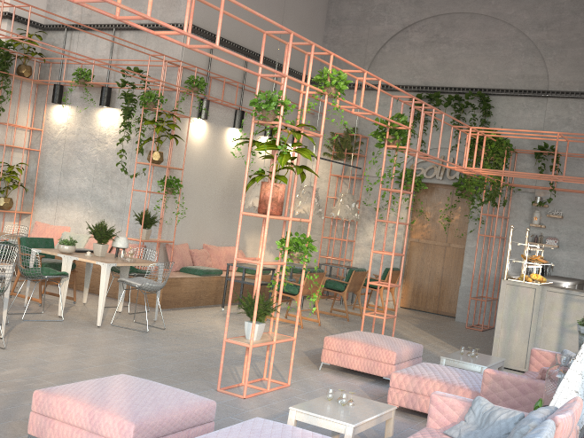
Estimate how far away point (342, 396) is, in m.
5.897
